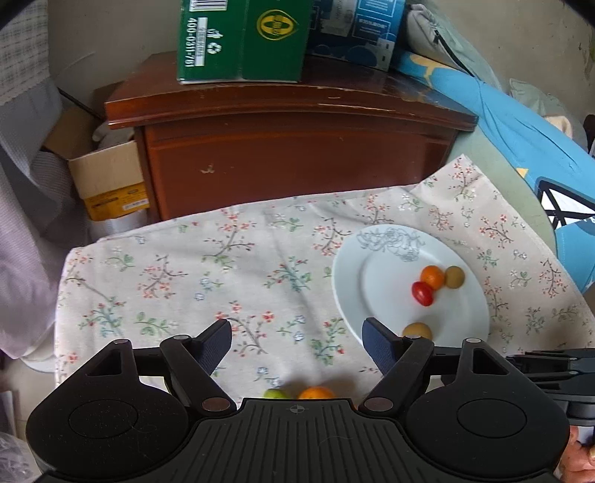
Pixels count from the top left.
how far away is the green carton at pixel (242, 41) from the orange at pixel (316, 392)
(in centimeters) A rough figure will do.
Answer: around 29 centimeters
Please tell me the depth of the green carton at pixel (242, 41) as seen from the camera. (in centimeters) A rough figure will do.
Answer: around 18 centimeters
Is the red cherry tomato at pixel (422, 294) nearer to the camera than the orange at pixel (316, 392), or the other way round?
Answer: the orange
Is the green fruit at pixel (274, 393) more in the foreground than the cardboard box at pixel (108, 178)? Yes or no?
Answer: yes
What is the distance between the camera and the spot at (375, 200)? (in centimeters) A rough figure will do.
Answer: around 40 centimeters
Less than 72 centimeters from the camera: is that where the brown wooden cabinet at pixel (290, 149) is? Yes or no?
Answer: yes
